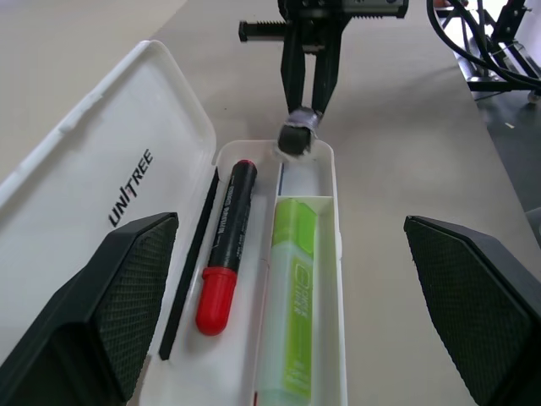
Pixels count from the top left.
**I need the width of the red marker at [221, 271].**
1.7cm

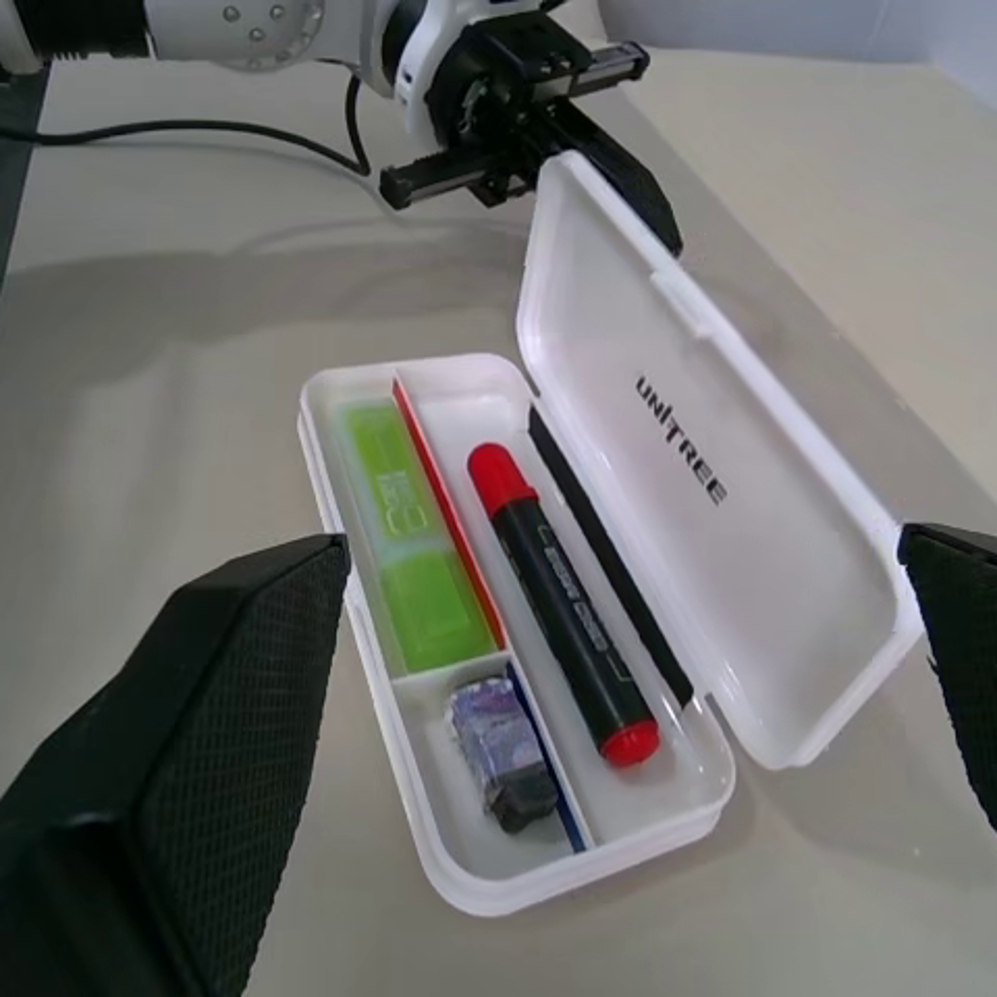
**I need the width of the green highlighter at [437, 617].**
2.5cm

